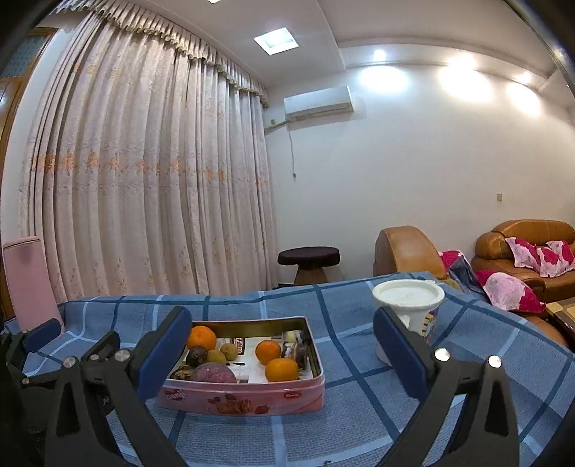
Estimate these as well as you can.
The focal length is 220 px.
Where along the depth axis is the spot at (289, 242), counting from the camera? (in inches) 107.8 inches
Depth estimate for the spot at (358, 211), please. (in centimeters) 236.0 centimeters
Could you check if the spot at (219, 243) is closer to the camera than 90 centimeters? no
